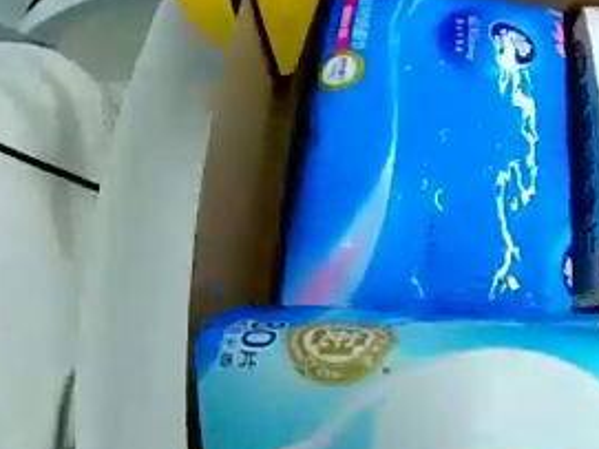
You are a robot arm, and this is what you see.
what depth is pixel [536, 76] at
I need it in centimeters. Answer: about 14.9 centimeters
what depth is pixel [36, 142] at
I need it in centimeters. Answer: about 24.9 centimeters
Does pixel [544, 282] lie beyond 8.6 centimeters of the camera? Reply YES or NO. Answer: YES
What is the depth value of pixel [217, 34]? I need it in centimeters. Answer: about 15.9 centimeters
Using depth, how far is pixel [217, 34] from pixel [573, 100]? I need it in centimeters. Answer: about 13.4 centimeters
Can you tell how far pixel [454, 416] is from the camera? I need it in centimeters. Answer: about 5.6 centimeters
